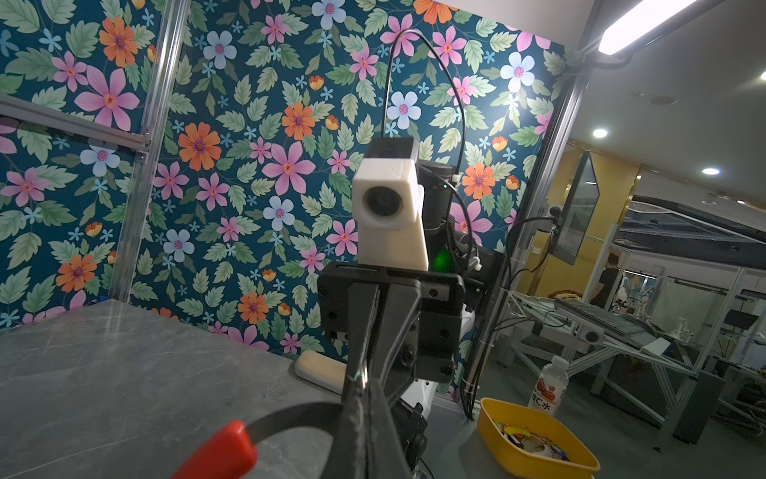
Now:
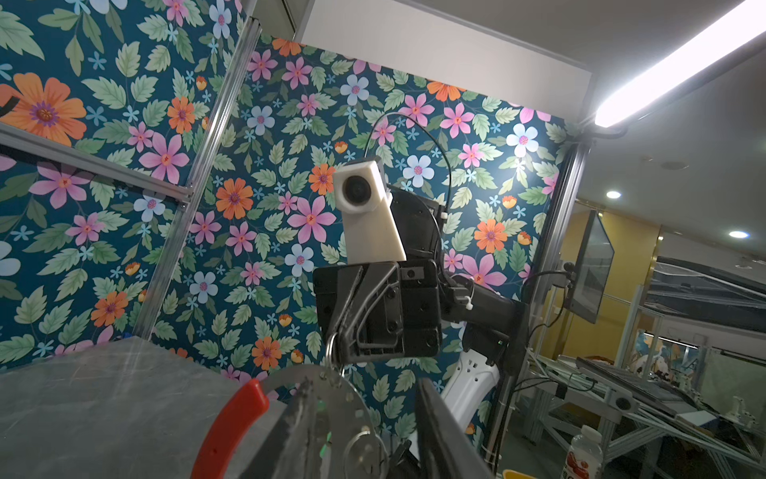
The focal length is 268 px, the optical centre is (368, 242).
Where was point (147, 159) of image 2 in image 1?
[85, 100]
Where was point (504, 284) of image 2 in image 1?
[490, 231]
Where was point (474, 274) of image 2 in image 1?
[460, 222]
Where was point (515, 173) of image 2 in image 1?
[508, 110]
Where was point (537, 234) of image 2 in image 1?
[526, 177]
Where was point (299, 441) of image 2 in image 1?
on the gripper
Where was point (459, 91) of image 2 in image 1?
[450, 10]
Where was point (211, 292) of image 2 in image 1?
[187, 250]
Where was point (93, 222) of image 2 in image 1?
[34, 180]
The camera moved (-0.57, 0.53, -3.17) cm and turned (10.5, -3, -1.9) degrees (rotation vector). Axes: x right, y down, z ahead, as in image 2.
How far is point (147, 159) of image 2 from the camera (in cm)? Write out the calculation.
Match in image 1: (85, 100)
Lens distortion: small, but non-square pixels can throw off triangulation
Depth by eye ≈ 65.9 cm
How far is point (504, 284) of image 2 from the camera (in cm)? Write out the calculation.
Match in image 1: (490, 231)
Lens distortion: small
With the camera's turn undone = (490, 231) rotated by (-10.5, 3, 1.9) degrees = (508, 285)
Disparity in x = 508 - 504 = 4 px, too small to triangulate
Depth by eye ≈ 72.8 cm
